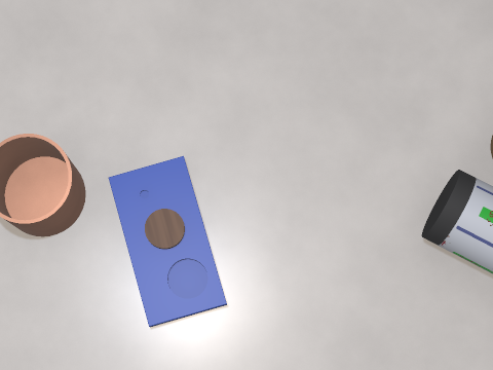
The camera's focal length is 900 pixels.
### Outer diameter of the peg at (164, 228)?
0.036 meters

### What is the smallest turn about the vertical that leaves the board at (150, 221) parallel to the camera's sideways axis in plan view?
73 degrees

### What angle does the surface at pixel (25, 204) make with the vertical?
90 degrees

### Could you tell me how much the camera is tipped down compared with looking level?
79 degrees

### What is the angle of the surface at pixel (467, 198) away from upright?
81 degrees

